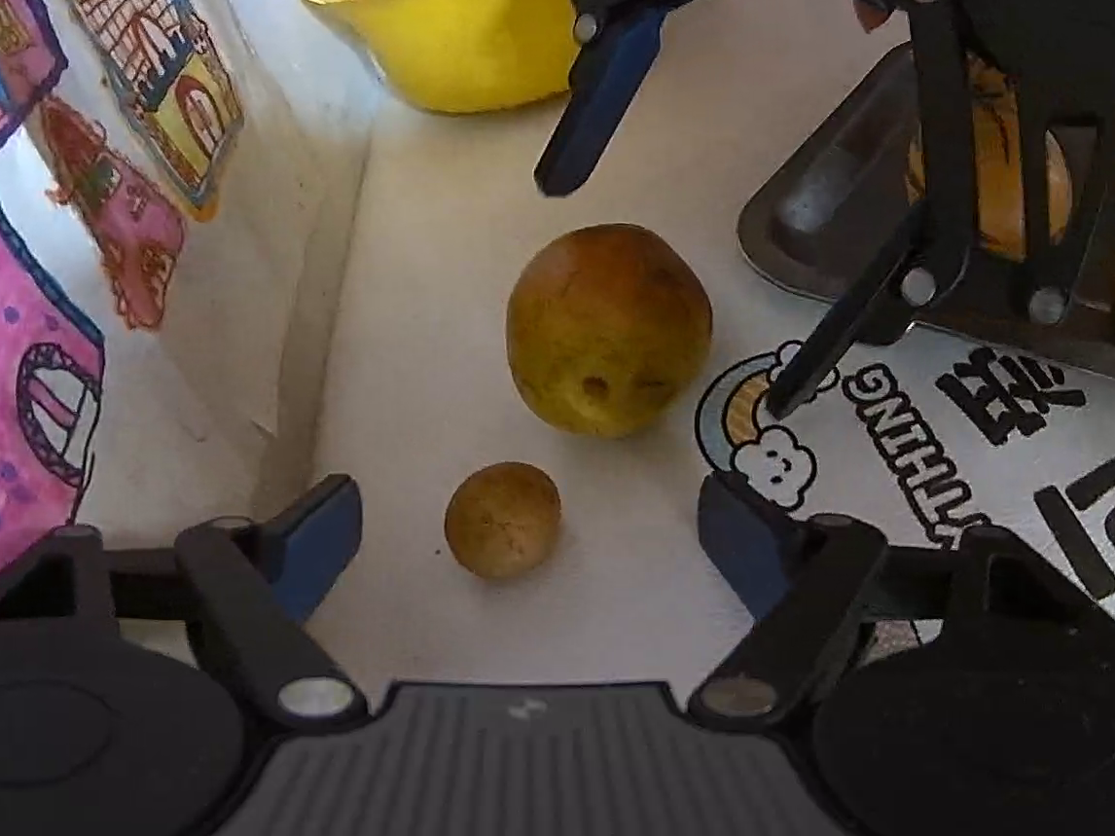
camera-to-rainbow cartoon at (775, 467) distance: 16.6 cm.
the small round tan fruit at (502, 520) camera distance: 15.7 cm.
depth to the large brownish-yellow pear-shaped fruit at (606, 330): 15.9 cm.
the small round tan fruit at (502, 520) distance from the rainbow cartoon at (775, 467): 6.7 cm.
nearest pick (the tablecloth at (424, 221), the grey metal tray at (823, 211)): The grey metal tray.
the small round tan fruit at (502, 520) real width: 2.7 cm.
